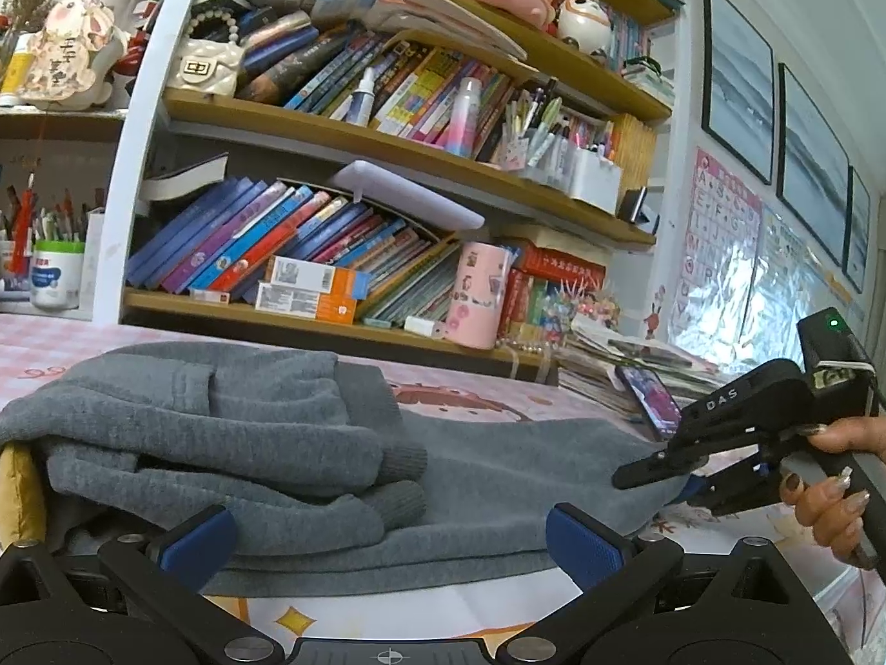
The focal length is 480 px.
**Question:** If the lit phone tows the pink cup behind it, which way is the pair heading in the image, right or left?
**Answer:** right

**Question:** Which side of the lit phone, right or left in the camera view, faces away from the pink cup?
**Answer:** right

**Question:** To get the grey knit sweater at (262,456) centred in the shot as soon as possible, should the camera turn left or right?
**Answer:** left

**Question:** If fog creeps into the image from the bottom edge, which of the pink cup or the lit phone is swallowed first?
**Answer:** the lit phone

**Question:** With y pointing up, when moving the mouse from the pink cup to the lit phone, is the vertical offset positive or negative?
**Answer:** negative

